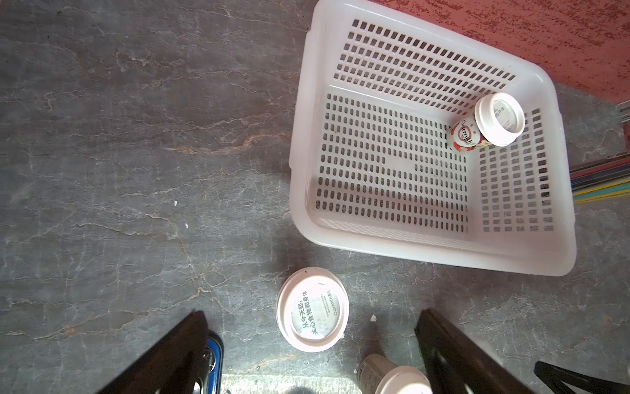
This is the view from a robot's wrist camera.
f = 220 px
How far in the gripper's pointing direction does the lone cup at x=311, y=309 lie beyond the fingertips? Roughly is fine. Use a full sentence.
For the fingertips to be even with the lone cup at x=311, y=309, the arm must advance 86 mm.
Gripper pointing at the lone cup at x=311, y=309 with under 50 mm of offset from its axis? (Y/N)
N.
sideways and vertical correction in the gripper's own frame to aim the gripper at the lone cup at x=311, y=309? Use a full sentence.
The in-plane displacement from the gripper axis to the lone cup at x=311, y=309 amounts to 1 mm to the left and 105 mm down.
